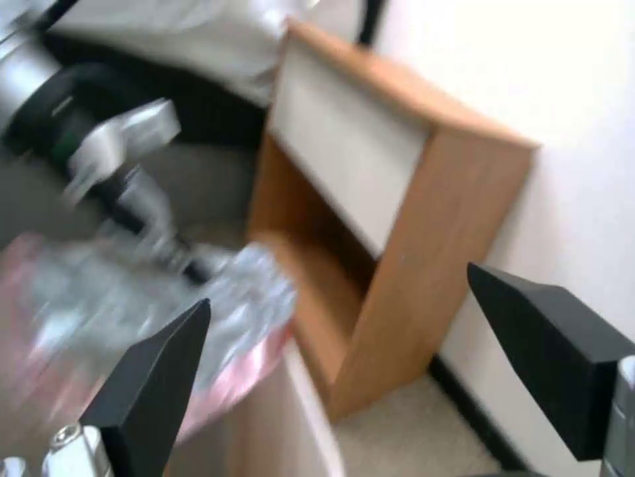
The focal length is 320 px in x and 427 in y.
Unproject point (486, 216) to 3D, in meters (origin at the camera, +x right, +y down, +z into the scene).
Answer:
(0.294, -0.033, 0.565)

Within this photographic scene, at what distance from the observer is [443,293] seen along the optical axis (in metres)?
0.614

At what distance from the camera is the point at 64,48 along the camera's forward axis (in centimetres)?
49.9

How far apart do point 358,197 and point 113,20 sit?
0.433 m

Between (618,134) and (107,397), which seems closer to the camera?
(107,397)

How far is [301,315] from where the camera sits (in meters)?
0.658

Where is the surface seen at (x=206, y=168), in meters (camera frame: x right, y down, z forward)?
(-0.271, -0.132, 0.781)

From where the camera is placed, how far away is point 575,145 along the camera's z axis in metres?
0.527

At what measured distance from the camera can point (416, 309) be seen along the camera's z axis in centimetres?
57.6

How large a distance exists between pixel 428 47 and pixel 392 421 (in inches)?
24.20

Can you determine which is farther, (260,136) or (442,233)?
(260,136)

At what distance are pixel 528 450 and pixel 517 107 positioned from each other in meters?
0.483

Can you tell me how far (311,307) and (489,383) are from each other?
384mm

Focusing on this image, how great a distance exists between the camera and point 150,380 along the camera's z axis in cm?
8.6

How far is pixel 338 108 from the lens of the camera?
0.503 meters

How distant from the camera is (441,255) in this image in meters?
0.535

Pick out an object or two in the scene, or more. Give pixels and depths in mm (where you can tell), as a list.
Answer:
- blurred bag (159, 318)
- wall (542, 73): 559 mm
- table (397, 218): 434 mm
